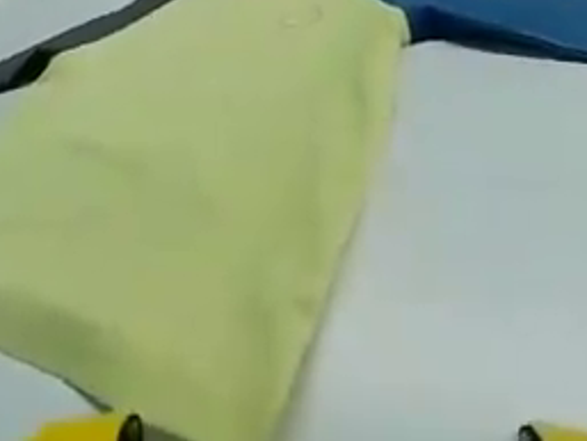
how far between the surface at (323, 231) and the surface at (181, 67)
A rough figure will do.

around 19 centimetres

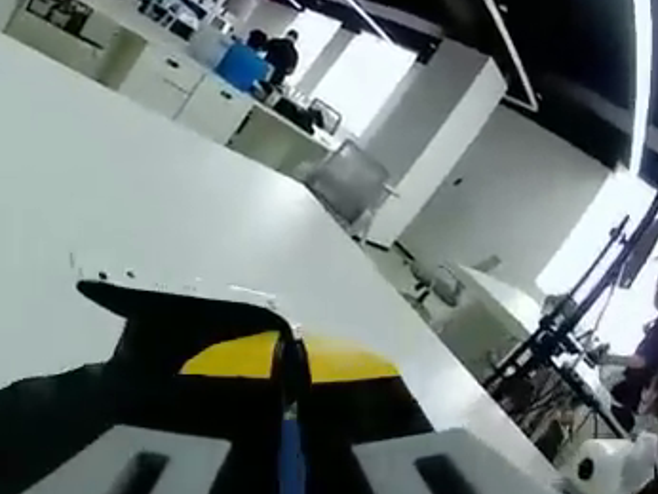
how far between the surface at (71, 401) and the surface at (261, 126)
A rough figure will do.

around 249 centimetres

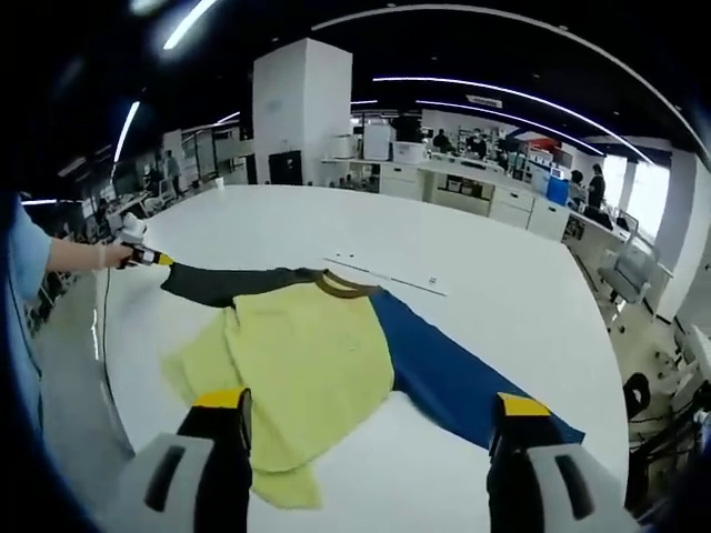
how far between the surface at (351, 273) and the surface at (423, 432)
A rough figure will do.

around 35 centimetres

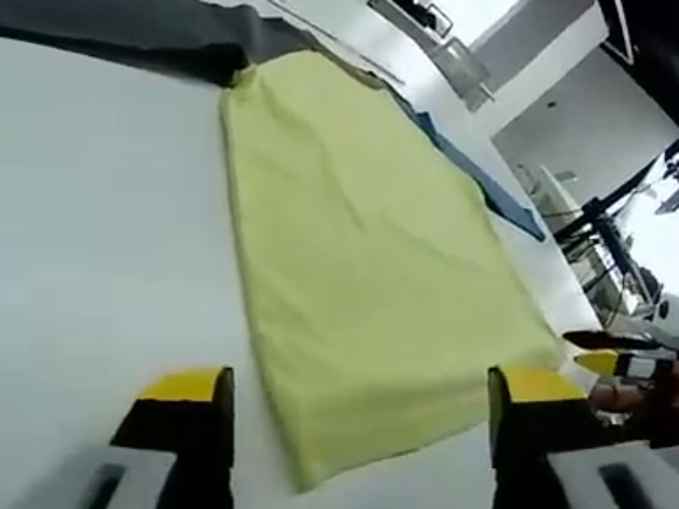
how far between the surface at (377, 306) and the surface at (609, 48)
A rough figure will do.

around 573 centimetres

